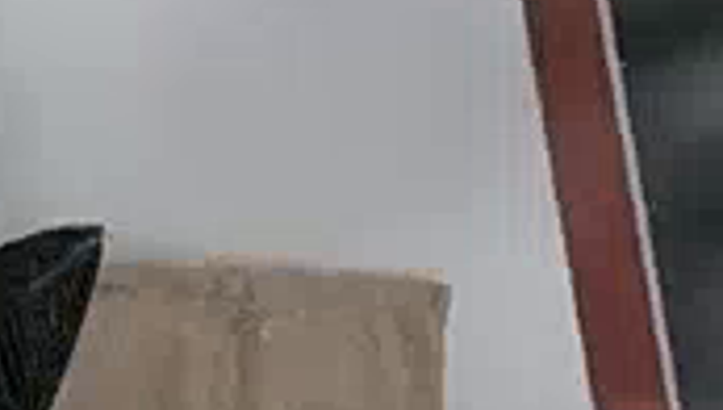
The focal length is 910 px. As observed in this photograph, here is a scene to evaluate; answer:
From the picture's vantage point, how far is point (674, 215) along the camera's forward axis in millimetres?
3442

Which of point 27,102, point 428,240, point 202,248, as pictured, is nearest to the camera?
point 27,102

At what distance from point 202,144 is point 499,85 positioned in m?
0.25

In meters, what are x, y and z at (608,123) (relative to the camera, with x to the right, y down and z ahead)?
(0.825, -0.272, 2.964)

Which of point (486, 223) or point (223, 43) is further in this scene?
point (486, 223)

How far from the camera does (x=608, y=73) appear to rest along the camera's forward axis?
3007mm

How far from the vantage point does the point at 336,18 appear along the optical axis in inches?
17.07

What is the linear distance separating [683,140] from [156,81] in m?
3.55

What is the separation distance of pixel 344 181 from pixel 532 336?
204 millimetres

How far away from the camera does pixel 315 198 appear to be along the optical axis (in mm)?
414

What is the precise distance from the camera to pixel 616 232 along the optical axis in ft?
9.58

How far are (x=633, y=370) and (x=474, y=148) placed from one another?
102.42 inches

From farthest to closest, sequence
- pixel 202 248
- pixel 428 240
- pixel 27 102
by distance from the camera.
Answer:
pixel 428 240, pixel 202 248, pixel 27 102

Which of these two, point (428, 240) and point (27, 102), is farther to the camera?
point (428, 240)

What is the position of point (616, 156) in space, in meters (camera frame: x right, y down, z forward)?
(0.856, -0.161, 2.985)

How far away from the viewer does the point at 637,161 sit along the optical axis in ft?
10.37

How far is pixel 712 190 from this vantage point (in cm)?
390.7

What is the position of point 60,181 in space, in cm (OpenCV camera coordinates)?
(-10.0, -0.8, 31.1)

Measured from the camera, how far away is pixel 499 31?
565mm

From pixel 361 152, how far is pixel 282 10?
3.20 inches

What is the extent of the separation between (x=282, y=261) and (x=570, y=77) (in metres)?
2.48

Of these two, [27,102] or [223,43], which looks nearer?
[27,102]

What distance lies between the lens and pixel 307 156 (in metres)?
0.41
